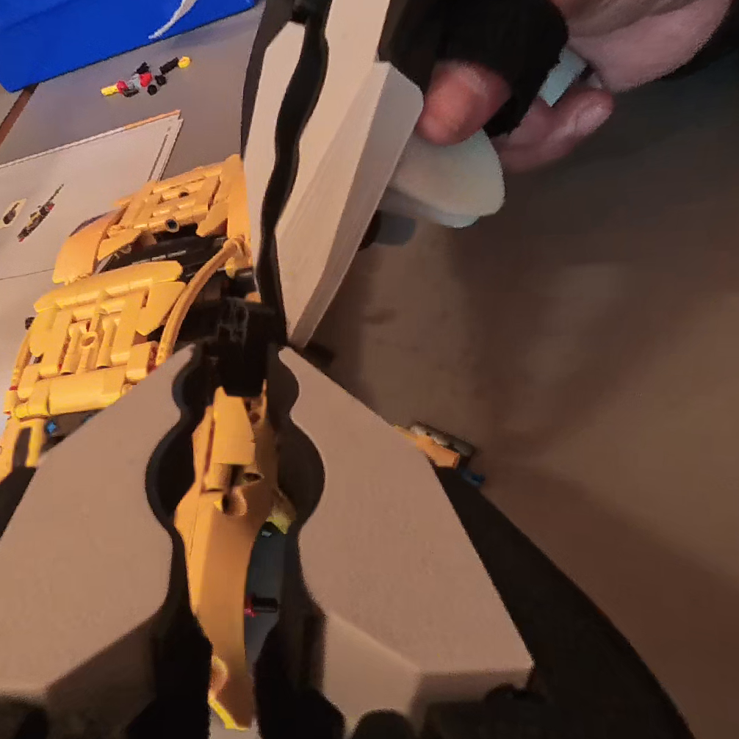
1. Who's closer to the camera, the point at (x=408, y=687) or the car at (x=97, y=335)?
point at (x=408, y=687)
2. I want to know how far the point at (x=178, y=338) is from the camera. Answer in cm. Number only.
21.1
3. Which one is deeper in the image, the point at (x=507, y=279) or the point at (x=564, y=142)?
point at (x=507, y=279)
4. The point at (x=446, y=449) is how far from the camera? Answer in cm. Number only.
20.3
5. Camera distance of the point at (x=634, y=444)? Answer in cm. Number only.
20.5
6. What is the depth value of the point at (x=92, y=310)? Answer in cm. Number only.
20.5
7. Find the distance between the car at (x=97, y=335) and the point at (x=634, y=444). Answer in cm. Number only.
18.0
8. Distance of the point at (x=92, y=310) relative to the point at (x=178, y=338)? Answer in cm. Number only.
3.4
